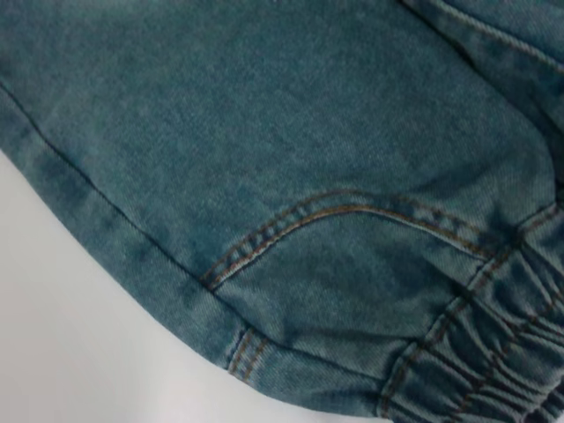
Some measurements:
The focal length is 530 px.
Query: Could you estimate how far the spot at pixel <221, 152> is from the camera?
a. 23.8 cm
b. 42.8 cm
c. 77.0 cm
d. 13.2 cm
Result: a
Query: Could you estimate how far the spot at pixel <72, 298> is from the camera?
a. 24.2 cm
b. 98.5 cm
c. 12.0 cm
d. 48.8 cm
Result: a
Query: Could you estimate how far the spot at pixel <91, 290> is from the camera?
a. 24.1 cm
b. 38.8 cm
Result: a
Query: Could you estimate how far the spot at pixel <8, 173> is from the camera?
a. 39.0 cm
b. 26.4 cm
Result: b
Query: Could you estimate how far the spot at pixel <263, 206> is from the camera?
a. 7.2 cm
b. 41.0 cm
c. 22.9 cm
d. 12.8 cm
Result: c
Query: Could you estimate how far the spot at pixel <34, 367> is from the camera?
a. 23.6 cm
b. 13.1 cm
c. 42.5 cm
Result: a
